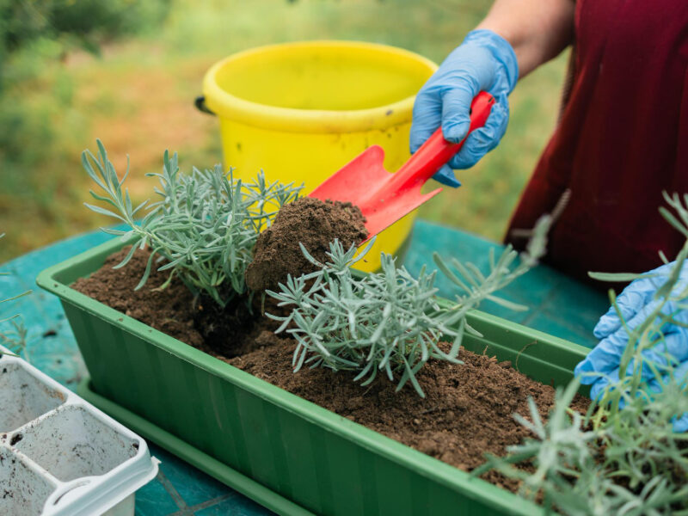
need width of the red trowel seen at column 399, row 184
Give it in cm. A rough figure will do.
7 cm.

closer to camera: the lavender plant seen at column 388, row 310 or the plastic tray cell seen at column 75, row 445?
The lavender plant.

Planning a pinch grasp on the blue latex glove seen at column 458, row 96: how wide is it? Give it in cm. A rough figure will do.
9 cm.

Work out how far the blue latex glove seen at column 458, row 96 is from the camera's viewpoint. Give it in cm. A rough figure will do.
89 cm.

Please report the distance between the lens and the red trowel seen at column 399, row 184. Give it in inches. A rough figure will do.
34 in.

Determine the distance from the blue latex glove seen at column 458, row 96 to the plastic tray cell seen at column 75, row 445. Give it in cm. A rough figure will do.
49 cm.

